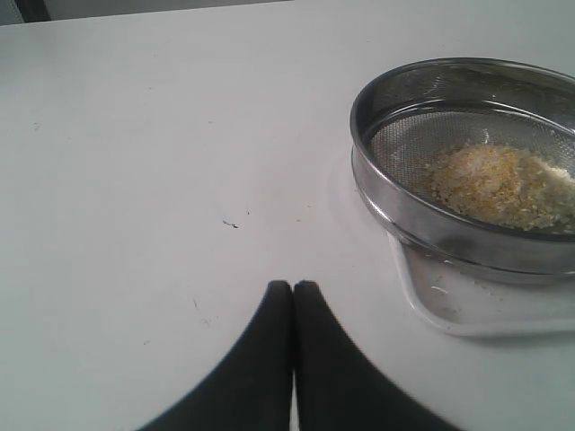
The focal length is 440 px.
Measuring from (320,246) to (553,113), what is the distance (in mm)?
227

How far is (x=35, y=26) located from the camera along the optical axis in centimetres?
65.0

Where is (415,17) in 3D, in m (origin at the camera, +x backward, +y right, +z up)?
(-0.595, 0.172, 0.237)

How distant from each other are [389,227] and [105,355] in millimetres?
188

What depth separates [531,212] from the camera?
0.943 feet

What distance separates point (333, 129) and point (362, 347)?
0.717ft

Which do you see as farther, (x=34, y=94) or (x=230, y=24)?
(x=230, y=24)

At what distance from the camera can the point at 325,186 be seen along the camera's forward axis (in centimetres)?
35.0

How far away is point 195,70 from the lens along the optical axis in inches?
20.37

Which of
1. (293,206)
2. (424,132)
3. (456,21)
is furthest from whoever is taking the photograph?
(456,21)

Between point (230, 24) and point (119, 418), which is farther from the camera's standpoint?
point (230, 24)

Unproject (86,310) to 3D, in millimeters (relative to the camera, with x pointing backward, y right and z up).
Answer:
(-276, -124, -71)

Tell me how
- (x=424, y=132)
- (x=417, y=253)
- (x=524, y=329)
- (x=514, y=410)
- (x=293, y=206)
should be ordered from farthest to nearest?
1. (x=424, y=132)
2. (x=293, y=206)
3. (x=417, y=253)
4. (x=524, y=329)
5. (x=514, y=410)

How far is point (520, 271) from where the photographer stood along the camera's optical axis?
254 millimetres

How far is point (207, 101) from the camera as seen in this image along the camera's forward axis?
461 millimetres

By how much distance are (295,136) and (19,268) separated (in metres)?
0.24

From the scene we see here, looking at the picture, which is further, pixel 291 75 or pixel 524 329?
pixel 291 75

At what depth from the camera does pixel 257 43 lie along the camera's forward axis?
0.56 metres

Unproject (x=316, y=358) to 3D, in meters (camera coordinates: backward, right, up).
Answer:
(-0.079, 0.005, -0.029)

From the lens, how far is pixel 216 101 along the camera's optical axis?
461 millimetres

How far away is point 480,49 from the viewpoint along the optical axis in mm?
511

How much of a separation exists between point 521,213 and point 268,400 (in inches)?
10.65

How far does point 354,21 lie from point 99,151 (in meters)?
0.38
